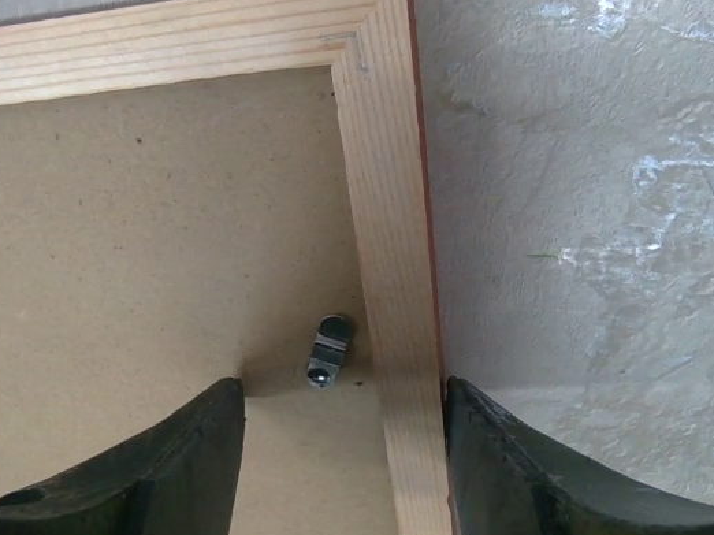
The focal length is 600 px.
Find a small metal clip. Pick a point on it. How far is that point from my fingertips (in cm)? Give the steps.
Where the fingertips would meet: at (344, 395), depth ≈ 14.8 cm
Small metal clip: at (334, 333), depth ≈ 14.4 cm
Ahead = object depth - fingertip depth = 14.4 - 14.8 = -0.4 cm
Right of the fingertips ≈ -0.2 cm
Down from the fingertips ≈ -1.6 cm
Straight-line distance = √(ahead² + right² + down²) = √((-0.4)² + (-0.2)² + (-1.6)²) = 1.7 cm
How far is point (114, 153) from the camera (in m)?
0.13
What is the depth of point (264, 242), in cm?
13.8
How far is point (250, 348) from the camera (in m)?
0.15
